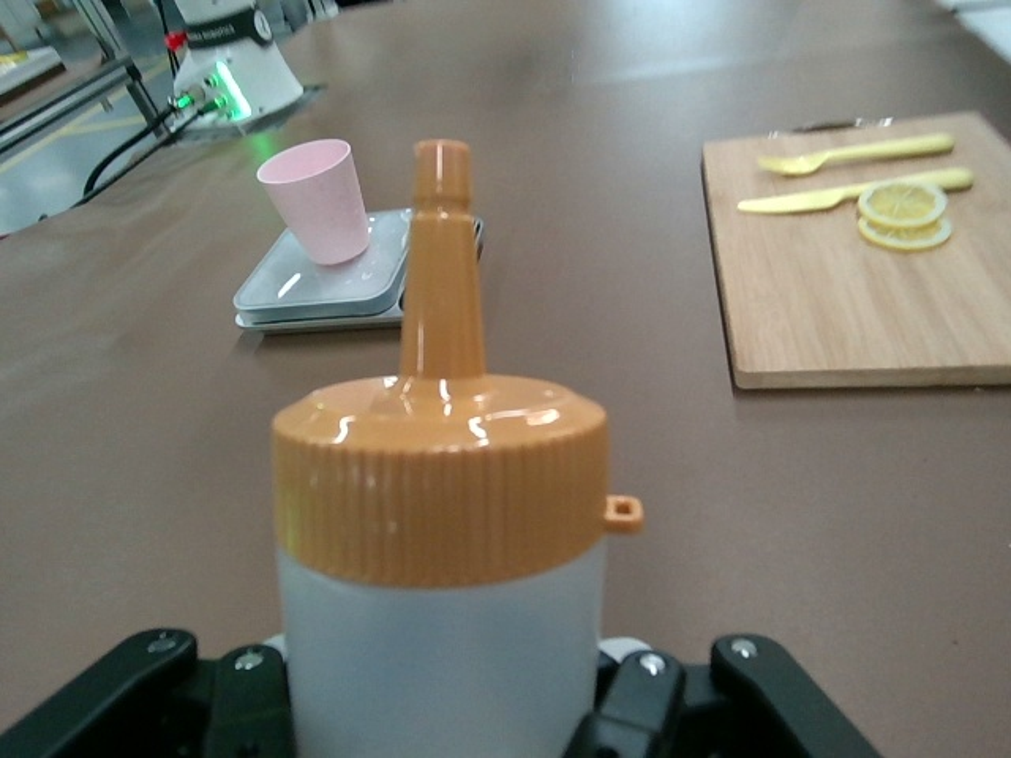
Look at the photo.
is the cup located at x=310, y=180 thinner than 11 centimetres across yes
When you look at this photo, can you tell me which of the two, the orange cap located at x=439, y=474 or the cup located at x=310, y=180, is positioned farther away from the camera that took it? the cup
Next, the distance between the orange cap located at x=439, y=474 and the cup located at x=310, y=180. 44.5 centimetres
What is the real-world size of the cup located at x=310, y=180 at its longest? 10.0 centimetres
